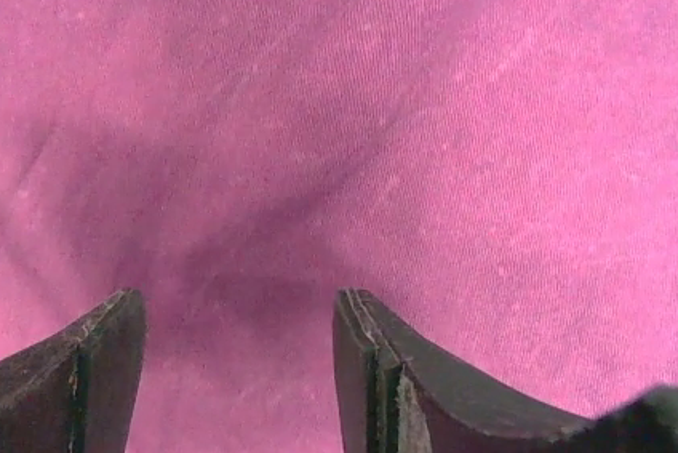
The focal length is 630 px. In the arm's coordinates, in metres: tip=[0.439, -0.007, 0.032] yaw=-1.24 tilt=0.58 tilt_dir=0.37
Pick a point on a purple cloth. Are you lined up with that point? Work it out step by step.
Purple cloth: pixel (235, 79)
Going straight down, the gripper lands at: (240, 275)
Gap right in the picture ≈ -0.001 m
Gap up in the picture ≈ 0.049 m
Picture right, in the arm's axes = (cos(yaw), sin(yaw)) = (cos(-1.24), sin(-1.24)) = (0.325, -0.946)
Picture up, in the arm's axes = (-sin(yaw), cos(yaw)) = (0.946, 0.325)
Move = gap right × picture right + gap up × picture up = -0.001 × (0.325, -0.946) + 0.049 × (0.946, 0.325) = (0.046, 0.017) m
Goal = tip + move = (0.439, -0.007) + (0.046, 0.017) = (0.485, 0.010) m
Length of the move = √(0.046² + 0.017²) = 0.049 m
Lined up (within 0.02 m)? 0.049 ≥ 0.02, so no
